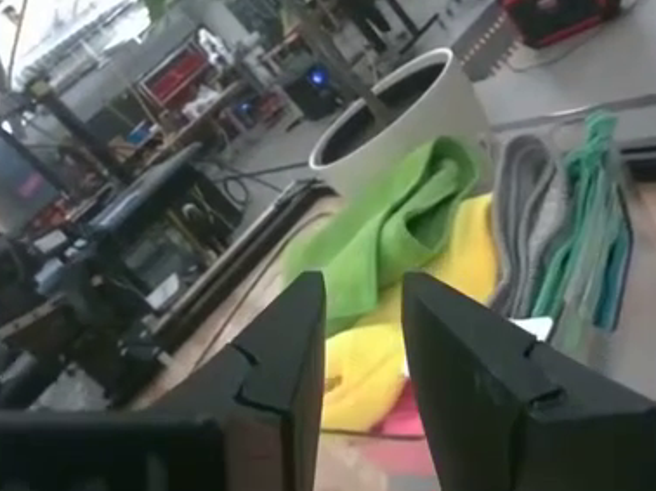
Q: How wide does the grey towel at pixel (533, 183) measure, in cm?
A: 2.8 cm.
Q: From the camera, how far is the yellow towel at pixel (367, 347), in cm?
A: 25.2 cm.
